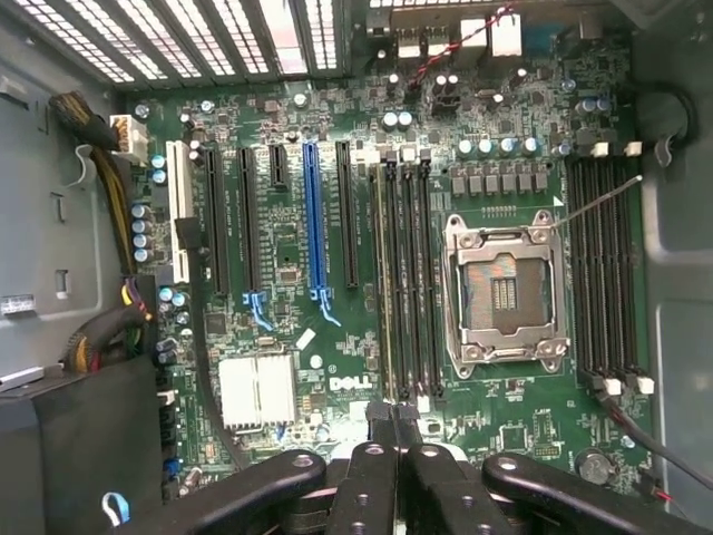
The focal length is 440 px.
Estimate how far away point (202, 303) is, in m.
0.279
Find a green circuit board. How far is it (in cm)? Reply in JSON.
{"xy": [520, 407], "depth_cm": 28.0}
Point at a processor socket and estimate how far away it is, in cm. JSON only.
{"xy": [504, 273], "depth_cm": 27.6}
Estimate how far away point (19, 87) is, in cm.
19.8
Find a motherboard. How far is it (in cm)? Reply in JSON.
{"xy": [392, 261], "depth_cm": 27.7}
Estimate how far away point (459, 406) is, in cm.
27.9
